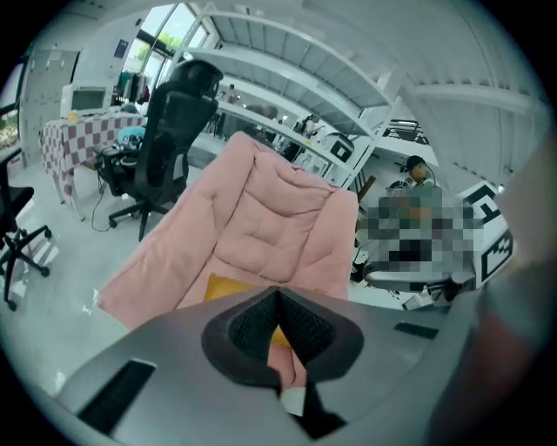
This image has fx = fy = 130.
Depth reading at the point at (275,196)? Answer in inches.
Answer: 21.4 in
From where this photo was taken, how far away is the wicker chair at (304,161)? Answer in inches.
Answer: no wicker chair in this image
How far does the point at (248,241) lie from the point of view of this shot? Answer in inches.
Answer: 21.4 in
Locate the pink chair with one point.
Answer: (278,210)
